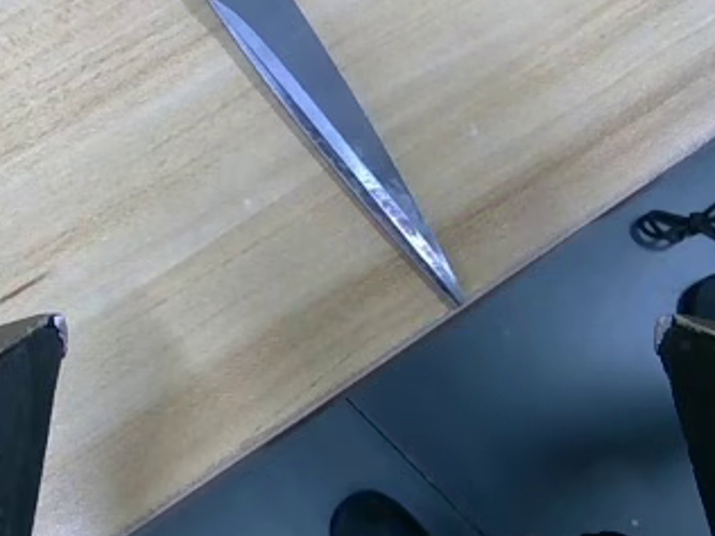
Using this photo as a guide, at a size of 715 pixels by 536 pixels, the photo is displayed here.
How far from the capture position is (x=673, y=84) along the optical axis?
0.189 metres

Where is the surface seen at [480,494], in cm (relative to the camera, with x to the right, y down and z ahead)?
(10.5, 19.5, 77.0)

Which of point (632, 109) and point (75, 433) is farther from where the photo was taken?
point (632, 109)

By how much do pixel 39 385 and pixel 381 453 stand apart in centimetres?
69.0

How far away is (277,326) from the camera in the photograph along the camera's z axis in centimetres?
17.1

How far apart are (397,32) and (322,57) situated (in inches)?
0.67

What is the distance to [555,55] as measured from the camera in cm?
18.8

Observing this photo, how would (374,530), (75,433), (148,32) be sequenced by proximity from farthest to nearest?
(374,530), (148,32), (75,433)

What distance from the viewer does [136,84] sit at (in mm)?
182

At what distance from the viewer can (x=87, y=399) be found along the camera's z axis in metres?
0.165

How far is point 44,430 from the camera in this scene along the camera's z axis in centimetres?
9.8

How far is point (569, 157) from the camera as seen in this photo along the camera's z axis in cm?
18.3

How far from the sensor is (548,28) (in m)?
0.190

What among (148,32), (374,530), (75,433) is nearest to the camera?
(75,433)

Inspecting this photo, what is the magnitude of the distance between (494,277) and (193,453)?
0.067 m

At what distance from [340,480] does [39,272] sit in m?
0.617

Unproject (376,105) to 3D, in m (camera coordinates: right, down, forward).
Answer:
(0.004, -0.033, 0.183)

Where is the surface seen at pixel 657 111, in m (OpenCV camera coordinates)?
(0.061, -0.032, 0.188)

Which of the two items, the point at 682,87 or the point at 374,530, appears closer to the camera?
the point at 682,87

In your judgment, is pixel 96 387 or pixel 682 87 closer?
pixel 96 387

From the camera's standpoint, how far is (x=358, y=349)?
6.75 inches

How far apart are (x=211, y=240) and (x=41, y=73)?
51 mm
